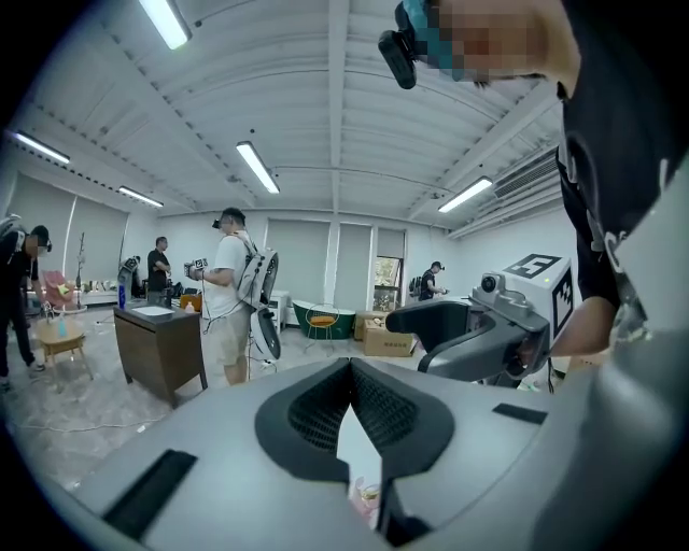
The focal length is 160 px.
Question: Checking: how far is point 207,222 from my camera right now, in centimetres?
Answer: 336.9 centimetres or so.

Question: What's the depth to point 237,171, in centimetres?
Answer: That's 222.9 centimetres.

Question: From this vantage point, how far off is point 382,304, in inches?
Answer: The depth is 151.4 inches.

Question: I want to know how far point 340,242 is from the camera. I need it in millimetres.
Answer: Depth: 3726 millimetres.

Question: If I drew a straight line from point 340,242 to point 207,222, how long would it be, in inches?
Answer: About 140.4 inches.

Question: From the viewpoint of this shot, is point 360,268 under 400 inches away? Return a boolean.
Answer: true

